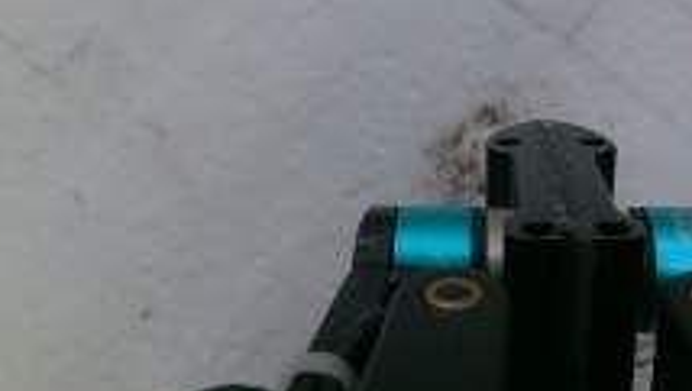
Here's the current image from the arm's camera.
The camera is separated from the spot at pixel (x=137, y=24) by 14.8 centimeters.
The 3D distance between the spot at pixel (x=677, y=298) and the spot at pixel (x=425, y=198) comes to 6.9 centimeters.
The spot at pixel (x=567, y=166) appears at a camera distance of 8.5 centimeters.
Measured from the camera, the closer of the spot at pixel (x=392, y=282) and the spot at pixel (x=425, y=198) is the spot at pixel (x=392, y=282).
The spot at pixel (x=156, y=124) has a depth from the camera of 14.3 centimeters.
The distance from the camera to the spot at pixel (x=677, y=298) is 6.4 centimeters.
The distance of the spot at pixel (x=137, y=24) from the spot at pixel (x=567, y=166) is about 9.8 centimeters.
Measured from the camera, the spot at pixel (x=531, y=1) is 13.2 centimeters away.
